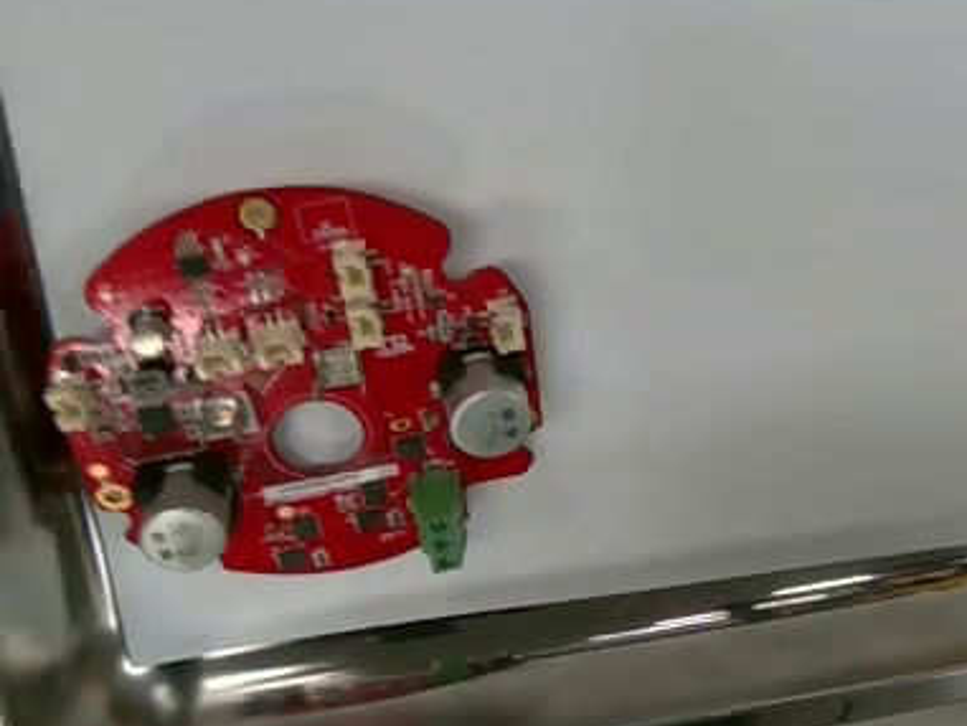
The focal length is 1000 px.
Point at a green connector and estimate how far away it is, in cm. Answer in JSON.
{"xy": [437, 506], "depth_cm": 21.0}
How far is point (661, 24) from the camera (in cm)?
19.4
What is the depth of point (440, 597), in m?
0.23
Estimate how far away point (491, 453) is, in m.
0.19
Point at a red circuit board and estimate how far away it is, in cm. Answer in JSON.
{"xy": [255, 308], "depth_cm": 18.3}
